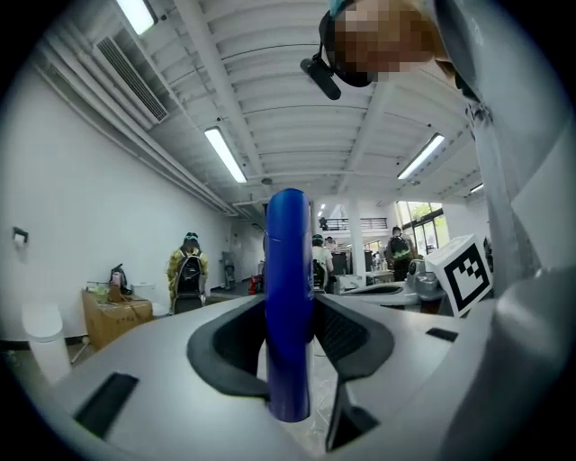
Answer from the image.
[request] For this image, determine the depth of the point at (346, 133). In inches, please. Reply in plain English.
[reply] The z-distance from the camera to the point at (346, 133) is 64.3 inches.
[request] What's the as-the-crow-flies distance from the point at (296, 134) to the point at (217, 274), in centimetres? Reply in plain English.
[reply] The distance of the point at (296, 134) from the point at (217, 274) is about 372.9 centimetres.
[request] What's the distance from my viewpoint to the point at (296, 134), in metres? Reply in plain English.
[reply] The estimated depth of the point at (296, 134) from the camera is 1.705 metres.
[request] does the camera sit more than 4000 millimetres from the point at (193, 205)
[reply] Nope.
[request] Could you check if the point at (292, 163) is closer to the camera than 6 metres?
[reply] Yep.
